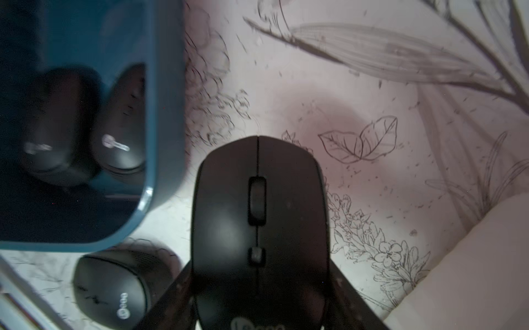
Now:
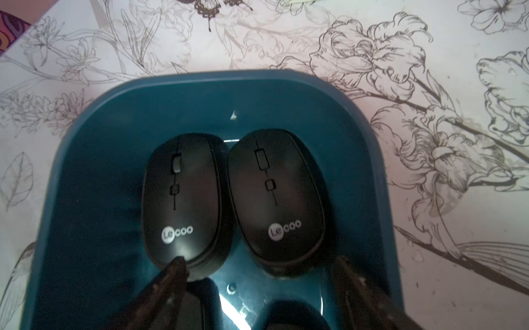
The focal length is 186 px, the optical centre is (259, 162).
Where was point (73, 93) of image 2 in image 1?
out of view
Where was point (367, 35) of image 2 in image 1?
out of view
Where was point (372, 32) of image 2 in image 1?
out of view
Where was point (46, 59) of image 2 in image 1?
out of view
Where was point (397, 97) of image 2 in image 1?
out of view
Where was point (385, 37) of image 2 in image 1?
out of view
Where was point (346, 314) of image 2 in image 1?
on the gripper
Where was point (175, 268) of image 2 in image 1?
on the gripper
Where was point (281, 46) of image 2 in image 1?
out of view
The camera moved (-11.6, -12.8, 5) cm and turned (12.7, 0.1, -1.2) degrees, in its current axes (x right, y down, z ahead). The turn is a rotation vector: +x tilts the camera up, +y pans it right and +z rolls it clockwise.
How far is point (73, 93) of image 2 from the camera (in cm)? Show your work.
Same point in image 1: out of view, so can't triangulate
Estimated depth ≈ 18.3 cm
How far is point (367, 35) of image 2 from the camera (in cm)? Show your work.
Same point in image 1: out of view, so can't triangulate
Estimated depth ≈ 17.0 cm
